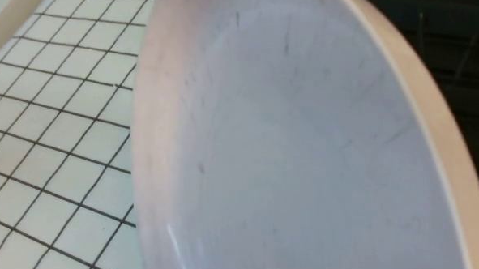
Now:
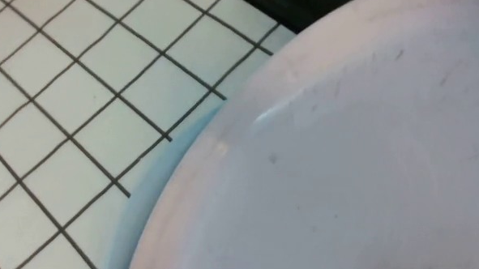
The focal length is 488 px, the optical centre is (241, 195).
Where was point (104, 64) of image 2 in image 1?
[104, 200]
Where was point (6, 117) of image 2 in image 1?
[33, 268]
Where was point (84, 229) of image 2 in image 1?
out of view
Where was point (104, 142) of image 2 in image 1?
[122, 261]
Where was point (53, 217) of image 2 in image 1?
out of view
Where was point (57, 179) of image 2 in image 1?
out of view
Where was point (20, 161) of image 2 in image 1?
out of view
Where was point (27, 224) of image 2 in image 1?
out of view
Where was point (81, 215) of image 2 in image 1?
out of view
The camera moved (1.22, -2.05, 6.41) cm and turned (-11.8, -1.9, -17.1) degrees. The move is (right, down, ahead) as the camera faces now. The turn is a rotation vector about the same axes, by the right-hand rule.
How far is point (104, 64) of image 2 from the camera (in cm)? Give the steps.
In image 1: (104, 200)
Lens distortion: small
Without the rotation = (104, 200) rotated by (11.8, 1.9, 17.1) degrees = (137, 61)
Shift in x = 137 − 104 = 33 px
Pixels from centre = 137 − 241 = -104 px
Depth = (focal length × move right − pixels from centre × move ahead) ÷ shift = (488 × 1.22 − (-104) × 6.41) ÷ 33 = (595.36 − (-666.64)) ÷ 33 = 1262 ÷ 33 = 38.2 cm
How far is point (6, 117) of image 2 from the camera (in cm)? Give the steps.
In image 1: (33, 268)
Lens distortion: small
Without the rotation = (33, 268) rotated by (11.8, 1.9, 17.1) degrees = (54, 107)
Shift in x = 54 − 6 = 48 px
Pixels from centre = 54 − 241 = -187 px
Depth = (focal length × move right − pixels from centre × move ahead) ÷ shift = (488 × 1.22 − (-187) × 6.41) ÷ 48 = (595.36 − (-1198.67)) ÷ 48 = 1794.03 ÷ 48 = 37.4 cm
